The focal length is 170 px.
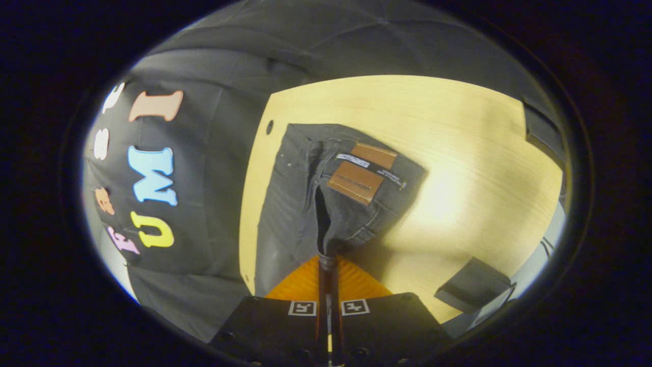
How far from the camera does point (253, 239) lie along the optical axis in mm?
539

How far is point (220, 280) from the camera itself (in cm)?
97.8

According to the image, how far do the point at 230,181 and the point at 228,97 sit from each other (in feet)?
1.53

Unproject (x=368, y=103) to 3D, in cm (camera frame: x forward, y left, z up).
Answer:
(20.9, -6.3, 14.5)

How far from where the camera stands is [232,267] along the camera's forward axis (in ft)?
3.34

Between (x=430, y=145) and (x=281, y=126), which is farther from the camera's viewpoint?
(x=281, y=126)

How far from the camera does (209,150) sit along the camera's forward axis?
0.58 m

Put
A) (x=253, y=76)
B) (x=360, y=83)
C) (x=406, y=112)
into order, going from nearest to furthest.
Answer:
(x=406, y=112), (x=360, y=83), (x=253, y=76)

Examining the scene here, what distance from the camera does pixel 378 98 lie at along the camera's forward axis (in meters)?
0.20

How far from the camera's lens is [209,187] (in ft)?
2.16

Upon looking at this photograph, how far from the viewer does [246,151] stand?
0.70 metres

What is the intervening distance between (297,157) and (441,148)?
0.785ft

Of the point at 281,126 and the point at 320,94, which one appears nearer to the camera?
the point at 320,94

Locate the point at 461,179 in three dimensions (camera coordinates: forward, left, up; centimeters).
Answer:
(12.0, -13.3, 1.0)

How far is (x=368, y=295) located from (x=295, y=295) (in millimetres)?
43

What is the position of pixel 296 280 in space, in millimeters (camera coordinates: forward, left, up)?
(94, 21, -72)

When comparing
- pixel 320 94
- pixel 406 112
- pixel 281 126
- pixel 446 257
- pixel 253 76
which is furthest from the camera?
pixel 253 76

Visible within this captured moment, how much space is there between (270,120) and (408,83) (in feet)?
1.50

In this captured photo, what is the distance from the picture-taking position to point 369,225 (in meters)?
0.15

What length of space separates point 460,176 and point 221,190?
0.89m

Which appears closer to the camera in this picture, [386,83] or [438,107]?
[438,107]

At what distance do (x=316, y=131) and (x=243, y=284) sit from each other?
150.1cm

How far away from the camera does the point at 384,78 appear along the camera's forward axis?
0.19m
